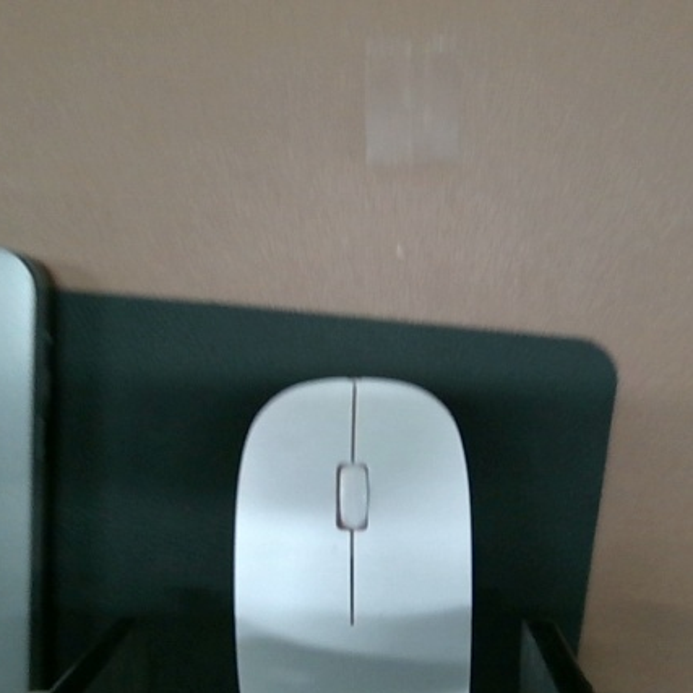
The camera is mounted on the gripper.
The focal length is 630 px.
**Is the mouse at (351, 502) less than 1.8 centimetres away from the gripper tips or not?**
no

